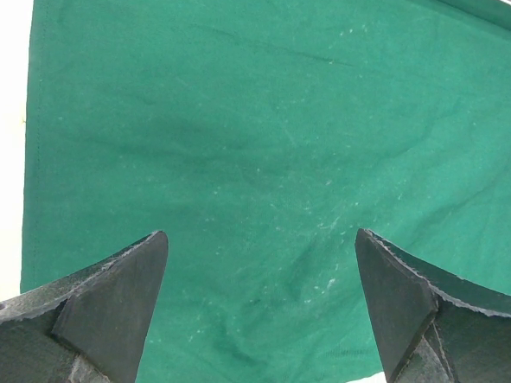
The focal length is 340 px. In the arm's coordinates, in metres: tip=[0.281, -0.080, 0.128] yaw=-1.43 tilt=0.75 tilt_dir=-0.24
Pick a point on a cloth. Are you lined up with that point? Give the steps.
Cloth: pixel (260, 114)
Going straight down, the gripper lands at: (217, 188)
Error right in the image ≈ 0.034 m
Error up in the image ≈ 0.056 m
Image right, in the arm's axes = (cos(yaw), sin(yaw)) = (cos(-1.43), sin(-1.43)) = (0.140, -0.990)
Image up, in the arm's axes = (-sin(yaw), cos(yaw)) = (0.990, 0.140)
Move = error right · image right + error up · image up = 0.034 · (0.140, -0.990) + 0.056 · (0.990, 0.140) = (0.060, -0.026) m
Goal = tip + move = (0.281, -0.080) + (0.060, -0.026) = (0.341, -0.106) m
Length of the move = √(0.060² + (-0.026)²) = 0.065 m
Lined up (within 0.02 m)? 0.065 ≥ 0.02, so no
